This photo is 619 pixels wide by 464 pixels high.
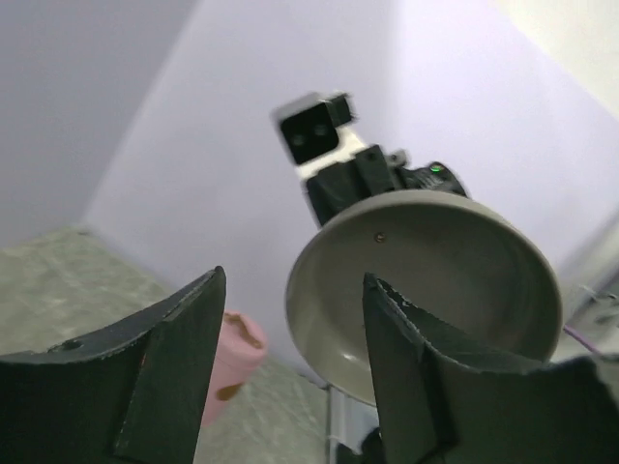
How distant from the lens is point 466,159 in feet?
2.615

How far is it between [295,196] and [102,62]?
1.405 feet

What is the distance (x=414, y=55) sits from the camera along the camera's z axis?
0.750 meters

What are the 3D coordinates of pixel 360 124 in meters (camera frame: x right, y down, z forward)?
(0.108, -0.230, 0.788)

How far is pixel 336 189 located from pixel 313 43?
0.613m

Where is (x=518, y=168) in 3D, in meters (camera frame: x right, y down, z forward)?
(0.446, -0.139, 0.795)

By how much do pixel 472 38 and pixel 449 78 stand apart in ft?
0.277

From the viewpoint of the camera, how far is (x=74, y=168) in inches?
28.38

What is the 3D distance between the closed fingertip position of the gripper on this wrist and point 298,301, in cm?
3.0

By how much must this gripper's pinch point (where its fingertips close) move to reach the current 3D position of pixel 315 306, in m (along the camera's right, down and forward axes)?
(0.010, 0.018, 0.038)

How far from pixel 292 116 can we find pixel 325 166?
44 millimetres

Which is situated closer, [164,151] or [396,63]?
[396,63]

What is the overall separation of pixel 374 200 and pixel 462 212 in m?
0.037

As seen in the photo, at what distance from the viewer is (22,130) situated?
54.0 cm

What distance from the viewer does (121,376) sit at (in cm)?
6.9

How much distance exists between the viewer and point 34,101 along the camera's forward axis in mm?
528

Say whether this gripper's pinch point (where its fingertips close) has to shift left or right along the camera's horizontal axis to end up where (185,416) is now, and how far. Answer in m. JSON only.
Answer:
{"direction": "left", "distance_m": 0.028}

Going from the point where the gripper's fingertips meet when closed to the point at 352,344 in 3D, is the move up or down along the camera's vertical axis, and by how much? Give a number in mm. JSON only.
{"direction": "down", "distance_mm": 39}

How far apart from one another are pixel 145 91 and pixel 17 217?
0.343 m

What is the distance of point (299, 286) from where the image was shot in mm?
173

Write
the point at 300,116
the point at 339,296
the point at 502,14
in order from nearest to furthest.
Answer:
the point at 339,296
the point at 300,116
the point at 502,14

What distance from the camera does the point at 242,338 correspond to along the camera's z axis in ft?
1.913

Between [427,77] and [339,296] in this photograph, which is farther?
[427,77]

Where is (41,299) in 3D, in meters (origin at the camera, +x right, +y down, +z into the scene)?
(-0.446, 0.108, 0.625)

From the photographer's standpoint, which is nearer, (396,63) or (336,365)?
(336,365)

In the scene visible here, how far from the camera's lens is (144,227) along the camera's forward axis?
871 mm

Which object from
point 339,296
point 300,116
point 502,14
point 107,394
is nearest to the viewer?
point 107,394
